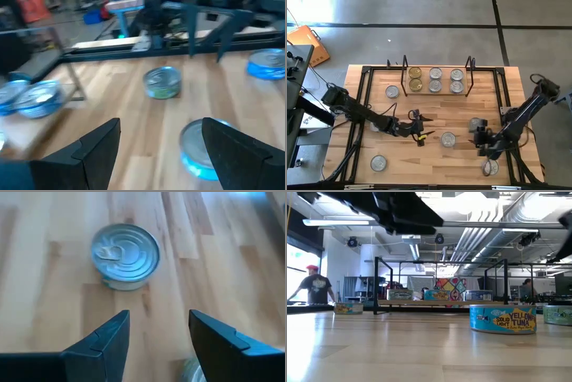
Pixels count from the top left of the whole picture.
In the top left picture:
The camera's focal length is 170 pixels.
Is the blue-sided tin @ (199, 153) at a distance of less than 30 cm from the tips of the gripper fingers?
Yes
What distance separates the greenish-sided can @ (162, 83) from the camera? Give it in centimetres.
37.2 cm
